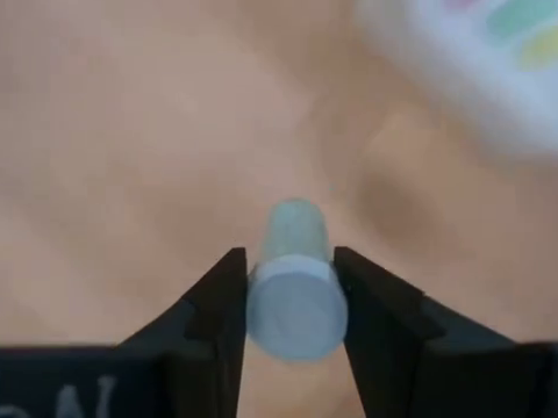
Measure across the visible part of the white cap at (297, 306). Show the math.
Real size: about 2.5 cm
Edge pixels: (297, 254), (297, 360)
Size in the image = 360 - 254 = 106 px
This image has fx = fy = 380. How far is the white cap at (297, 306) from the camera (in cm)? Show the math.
Distance = focal length * real size / size in the image = 380 * 2.5 / 106 = 9.0 cm
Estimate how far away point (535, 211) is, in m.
0.286
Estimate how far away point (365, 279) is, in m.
0.085
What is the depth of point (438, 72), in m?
0.268
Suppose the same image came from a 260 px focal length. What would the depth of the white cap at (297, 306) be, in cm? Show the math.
Distance = focal length * real size / size in the image = 260 * 2.5 / 106 = 6.1 cm
